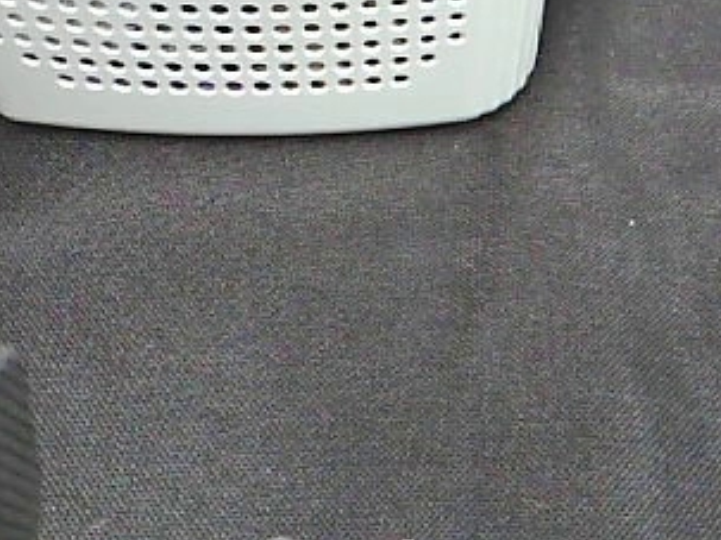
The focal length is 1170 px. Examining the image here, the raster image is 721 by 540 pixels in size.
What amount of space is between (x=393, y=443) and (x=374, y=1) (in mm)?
150

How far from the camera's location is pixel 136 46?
1.404ft

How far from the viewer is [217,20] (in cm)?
41.3

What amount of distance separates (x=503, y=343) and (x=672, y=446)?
0.066 meters

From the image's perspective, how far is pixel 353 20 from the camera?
0.411 meters

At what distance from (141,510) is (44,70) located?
0.535 feet

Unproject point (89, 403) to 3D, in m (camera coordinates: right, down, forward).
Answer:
(-0.089, 0.043, 0.410)

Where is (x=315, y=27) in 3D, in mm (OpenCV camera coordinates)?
(-17, -87, 417)

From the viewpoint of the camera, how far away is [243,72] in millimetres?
433

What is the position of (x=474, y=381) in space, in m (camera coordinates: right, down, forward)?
(0.039, 0.038, 0.403)

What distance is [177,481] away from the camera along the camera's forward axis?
39.2cm

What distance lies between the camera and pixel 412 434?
0.395m

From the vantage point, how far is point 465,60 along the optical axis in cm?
43.0

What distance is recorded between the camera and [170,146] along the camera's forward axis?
1.535 feet

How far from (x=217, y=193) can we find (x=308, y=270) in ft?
0.166

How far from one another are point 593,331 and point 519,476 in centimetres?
6.0

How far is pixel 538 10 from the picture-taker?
43.1 cm

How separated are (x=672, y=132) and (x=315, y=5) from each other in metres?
0.154
